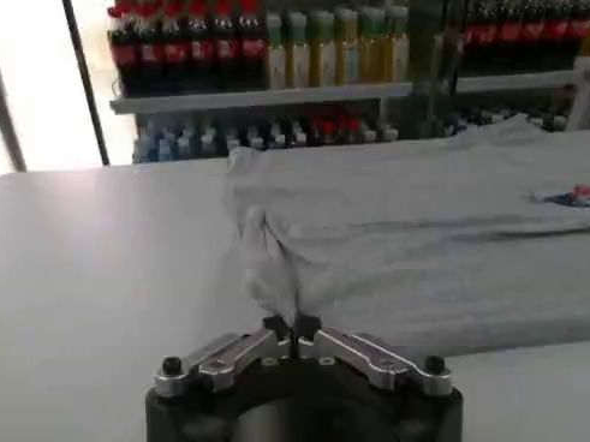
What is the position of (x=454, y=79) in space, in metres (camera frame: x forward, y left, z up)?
(1.097, -0.426, 0.378)

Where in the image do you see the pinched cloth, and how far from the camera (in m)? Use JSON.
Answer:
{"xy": [268, 270], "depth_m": 0.258}

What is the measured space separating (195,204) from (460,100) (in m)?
1.347

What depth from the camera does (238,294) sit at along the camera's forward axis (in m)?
0.252

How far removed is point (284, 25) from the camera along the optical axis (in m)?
1.141

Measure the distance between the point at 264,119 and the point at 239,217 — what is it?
1.134m

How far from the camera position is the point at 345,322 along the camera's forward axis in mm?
225

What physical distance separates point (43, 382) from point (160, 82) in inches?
42.40

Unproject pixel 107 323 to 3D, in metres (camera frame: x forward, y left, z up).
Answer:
(0.228, 0.112, -0.062)

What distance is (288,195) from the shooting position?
0.379 meters

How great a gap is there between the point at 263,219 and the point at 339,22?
3.281ft

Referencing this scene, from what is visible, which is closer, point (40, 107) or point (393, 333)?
point (393, 333)

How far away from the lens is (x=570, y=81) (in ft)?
3.852

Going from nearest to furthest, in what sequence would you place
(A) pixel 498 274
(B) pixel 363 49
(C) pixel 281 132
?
1. (A) pixel 498 274
2. (B) pixel 363 49
3. (C) pixel 281 132

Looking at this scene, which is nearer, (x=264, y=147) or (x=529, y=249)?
(x=529, y=249)

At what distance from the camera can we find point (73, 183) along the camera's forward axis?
413mm

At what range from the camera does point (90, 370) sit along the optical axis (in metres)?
0.197

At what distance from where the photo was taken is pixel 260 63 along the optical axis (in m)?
1.142
